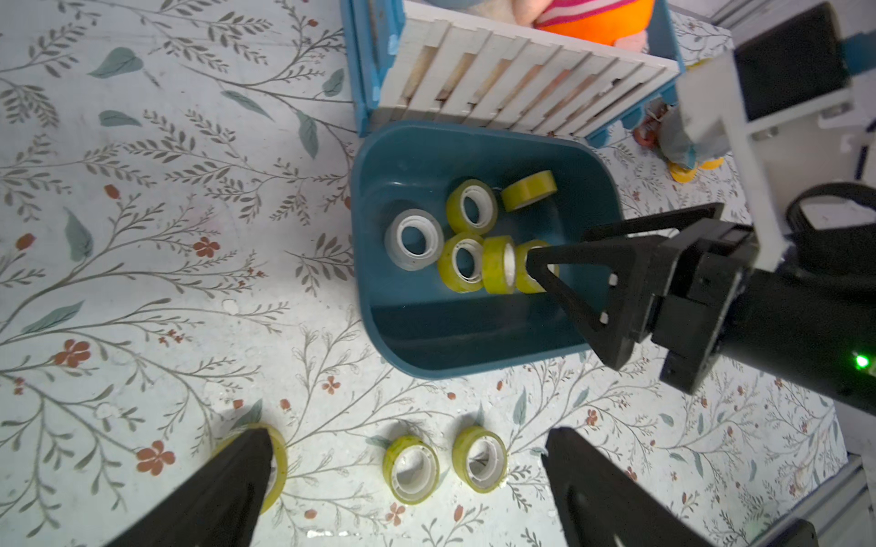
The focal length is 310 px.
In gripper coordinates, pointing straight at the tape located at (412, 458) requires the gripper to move down.
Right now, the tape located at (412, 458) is 173 mm from the gripper tips.
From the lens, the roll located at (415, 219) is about 261 mm away.
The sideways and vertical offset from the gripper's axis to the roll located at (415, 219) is 1 mm to the left and 7 mm up.
